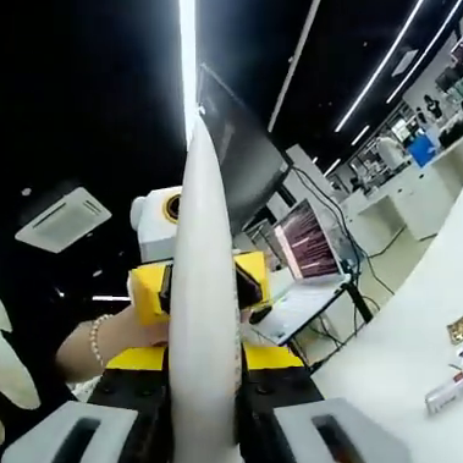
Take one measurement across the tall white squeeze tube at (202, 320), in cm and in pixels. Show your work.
Real size ≈ 2.3 cm
Edges: (170, 320), (237, 320)
Size in the image = 237 − 170 = 67 px
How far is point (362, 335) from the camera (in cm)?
51.8
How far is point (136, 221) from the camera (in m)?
0.242
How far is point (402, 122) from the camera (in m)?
4.509
